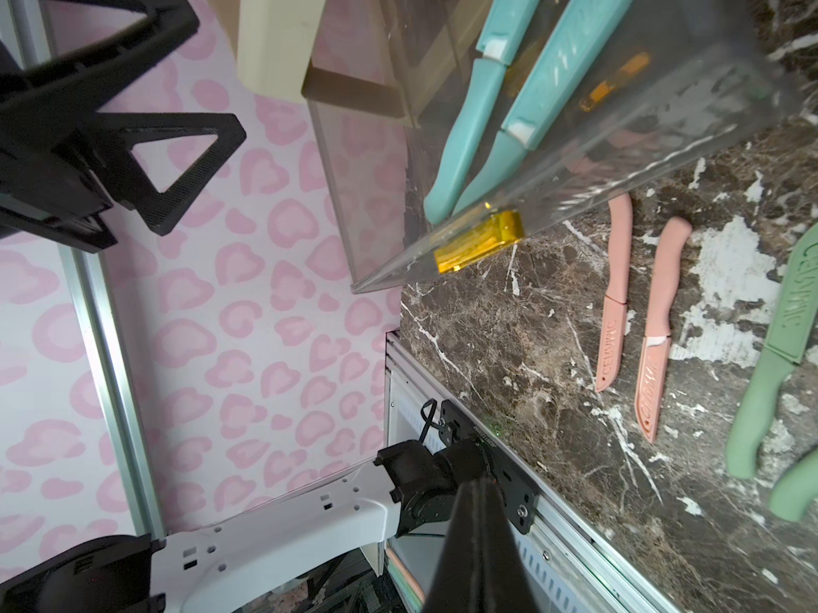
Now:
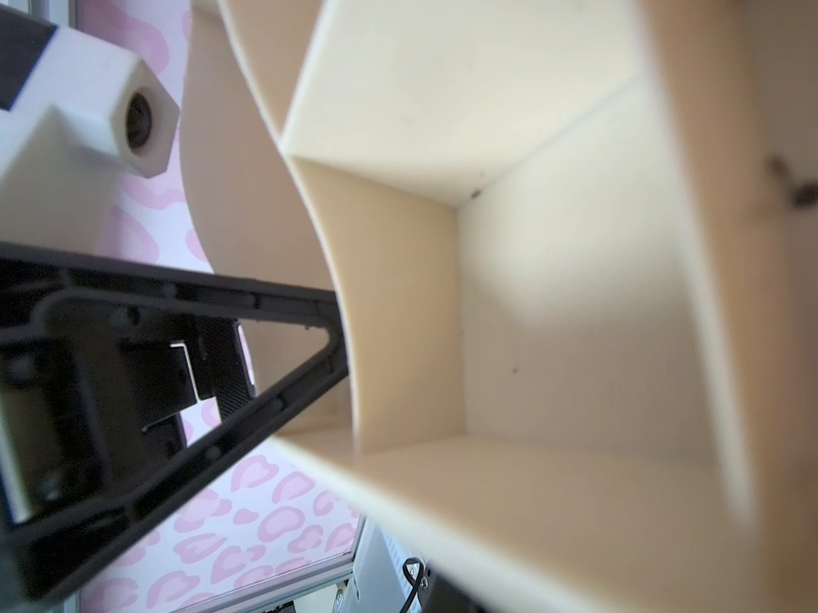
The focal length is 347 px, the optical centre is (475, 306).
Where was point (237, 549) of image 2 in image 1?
[282, 454]
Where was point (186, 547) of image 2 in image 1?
[237, 453]
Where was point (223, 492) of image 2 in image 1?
[256, 398]
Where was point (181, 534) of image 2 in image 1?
[229, 440]
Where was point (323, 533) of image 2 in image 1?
[354, 437]
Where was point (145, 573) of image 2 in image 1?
[206, 477]
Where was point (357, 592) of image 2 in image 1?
hidden
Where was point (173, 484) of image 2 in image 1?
moved
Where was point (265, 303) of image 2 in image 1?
moved
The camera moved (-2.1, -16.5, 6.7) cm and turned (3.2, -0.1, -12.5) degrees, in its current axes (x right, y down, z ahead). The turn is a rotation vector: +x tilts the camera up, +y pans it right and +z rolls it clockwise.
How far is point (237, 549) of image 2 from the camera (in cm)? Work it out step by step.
Same point in image 1: (282, 454)
Lens distortion: small, but non-square pixels can throw off triangulation
Estimated depth: about 57.0 cm
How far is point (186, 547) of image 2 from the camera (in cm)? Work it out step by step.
Same point in image 1: (237, 453)
Lens distortion: small, but non-square pixels can throw off triangulation
Estimated depth: about 52.0 cm
